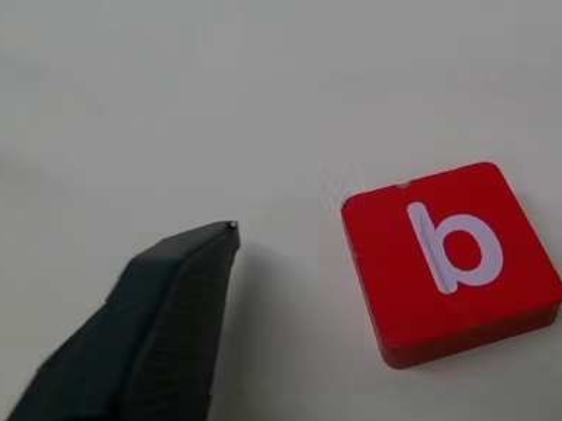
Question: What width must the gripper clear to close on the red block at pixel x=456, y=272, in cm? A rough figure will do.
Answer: 3 cm

